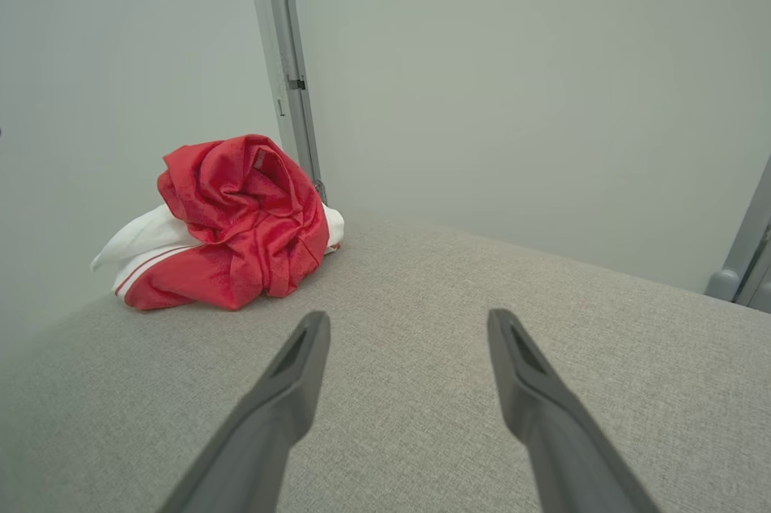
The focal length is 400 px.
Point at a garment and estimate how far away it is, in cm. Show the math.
Pixel: (232, 222)
Edge pixels: (143, 310), (292, 161)
Apparent size = √((292 - 143)² + (310 - 161)²) = 211 px
Physical size ≈ 21.1 cm
Distance from the camera = focal length × physical size / apparent size = 400 × 21.1 / 211 = 40.0 cm
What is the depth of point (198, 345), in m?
0.35
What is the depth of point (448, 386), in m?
0.28
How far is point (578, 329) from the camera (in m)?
0.33
